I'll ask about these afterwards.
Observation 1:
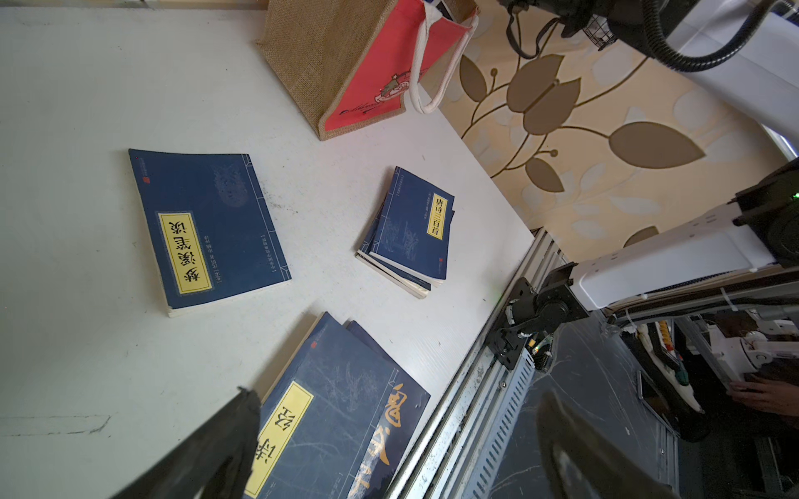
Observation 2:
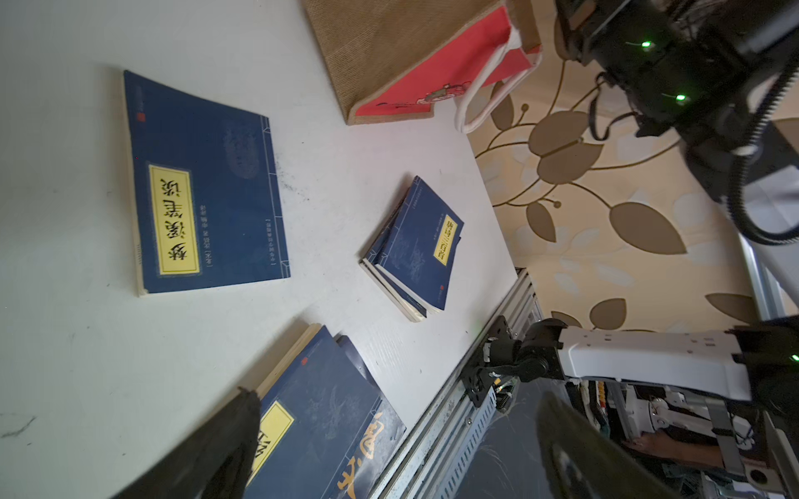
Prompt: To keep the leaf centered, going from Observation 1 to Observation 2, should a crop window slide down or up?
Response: down

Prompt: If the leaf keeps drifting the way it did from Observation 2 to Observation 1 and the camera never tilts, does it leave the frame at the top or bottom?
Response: top

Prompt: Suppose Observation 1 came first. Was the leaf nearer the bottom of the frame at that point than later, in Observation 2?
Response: no

